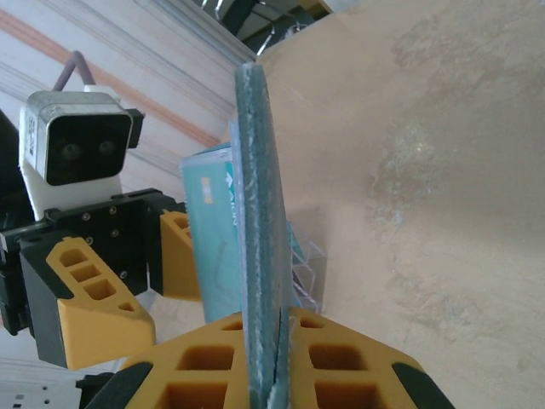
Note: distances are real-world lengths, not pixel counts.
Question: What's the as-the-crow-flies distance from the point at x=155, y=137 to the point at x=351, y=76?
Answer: 19 inches

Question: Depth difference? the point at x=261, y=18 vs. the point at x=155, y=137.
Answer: 90 inches

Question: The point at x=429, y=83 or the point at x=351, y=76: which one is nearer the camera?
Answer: the point at x=429, y=83

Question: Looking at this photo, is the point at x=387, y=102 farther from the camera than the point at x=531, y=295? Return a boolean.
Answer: true

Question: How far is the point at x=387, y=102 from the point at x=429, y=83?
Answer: 2 inches

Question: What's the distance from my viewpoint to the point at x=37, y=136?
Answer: 6 inches

